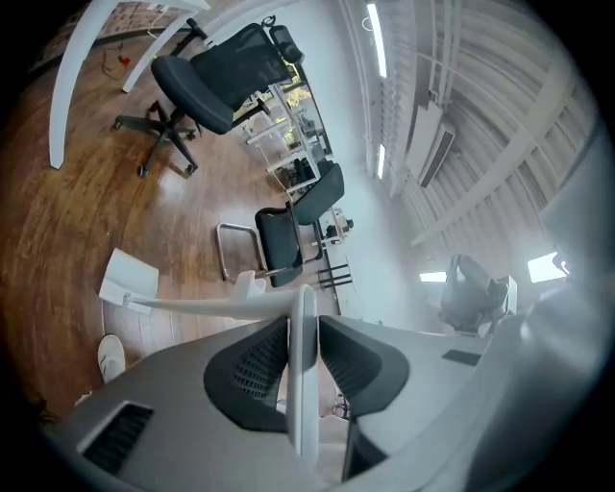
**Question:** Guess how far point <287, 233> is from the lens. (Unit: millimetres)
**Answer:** around 1136 millimetres

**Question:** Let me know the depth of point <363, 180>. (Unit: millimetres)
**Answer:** around 4595 millimetres

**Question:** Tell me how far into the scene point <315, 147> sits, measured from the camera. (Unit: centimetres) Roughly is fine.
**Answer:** around 248 centimetres

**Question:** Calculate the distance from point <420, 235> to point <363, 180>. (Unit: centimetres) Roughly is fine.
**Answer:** around 266 centimetres

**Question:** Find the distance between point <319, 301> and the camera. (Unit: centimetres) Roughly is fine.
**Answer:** around 292 centimetres

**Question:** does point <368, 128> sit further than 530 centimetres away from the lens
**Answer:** no

